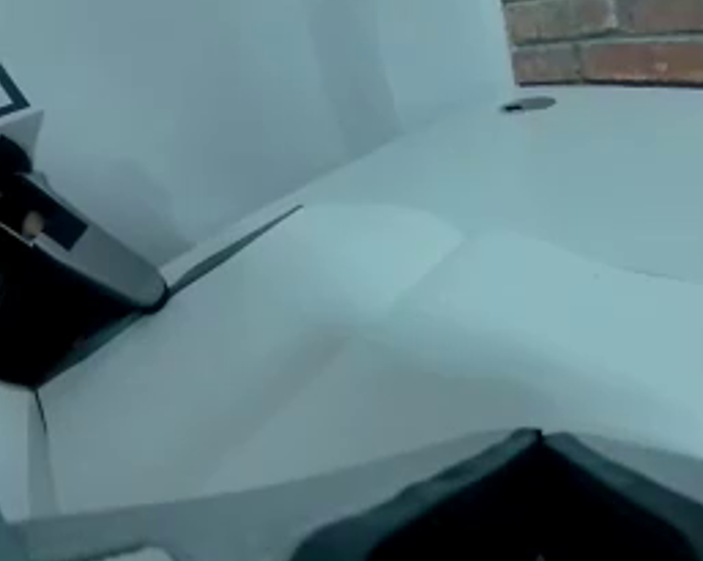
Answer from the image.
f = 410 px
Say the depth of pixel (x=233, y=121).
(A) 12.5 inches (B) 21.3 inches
(B) 21.3 inches

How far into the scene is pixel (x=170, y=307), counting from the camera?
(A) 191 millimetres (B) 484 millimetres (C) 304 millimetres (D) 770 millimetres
(C) 304 millimetres

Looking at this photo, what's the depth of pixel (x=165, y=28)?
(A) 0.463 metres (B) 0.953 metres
(A) 0.463 metres

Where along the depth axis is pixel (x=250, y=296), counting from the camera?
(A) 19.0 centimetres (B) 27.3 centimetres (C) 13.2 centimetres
(B) 27.3 centimetres

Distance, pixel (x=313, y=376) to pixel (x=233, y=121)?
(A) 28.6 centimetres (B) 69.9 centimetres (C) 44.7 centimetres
(C) 44.7 centimetres

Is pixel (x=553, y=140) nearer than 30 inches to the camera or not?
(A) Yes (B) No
(A) Yes

